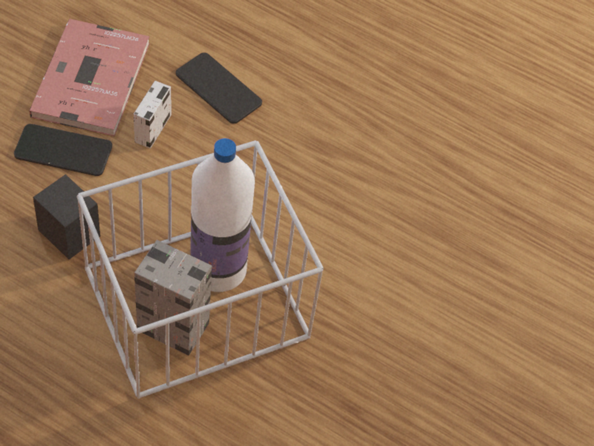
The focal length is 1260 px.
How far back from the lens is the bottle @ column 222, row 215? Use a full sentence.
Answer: Seen from the camera, the bottle @ column 222, row 215 lies at a depth of 5.8 ft.
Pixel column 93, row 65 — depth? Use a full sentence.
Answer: The depth at pixel column 93, row 65 is 7.0 ft.
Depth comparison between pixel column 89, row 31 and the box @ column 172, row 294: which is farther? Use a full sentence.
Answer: Of pixel column 89, row 31 and the box @ column 172, row 294, the camera is farther from pixel column 89, row 31.
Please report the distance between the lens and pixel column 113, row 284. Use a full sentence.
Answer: The distance between the lens and pixel column 113, row 284 is 5.6 ft.
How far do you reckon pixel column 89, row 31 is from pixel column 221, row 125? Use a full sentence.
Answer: The real-world distance between pixel column 89, row 31 and pixel column 221, row 125 is approximately 1.0 ft.
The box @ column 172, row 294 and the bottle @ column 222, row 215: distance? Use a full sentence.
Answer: As the crow flies, the box @ column 172, row 294 to the bottle @ column 222, row 215 is 0.4 ft.
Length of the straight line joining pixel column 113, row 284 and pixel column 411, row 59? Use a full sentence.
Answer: As the crow flies, pixel column 113, row 284 to pixel column 411, row 59 is 2.6 ft.
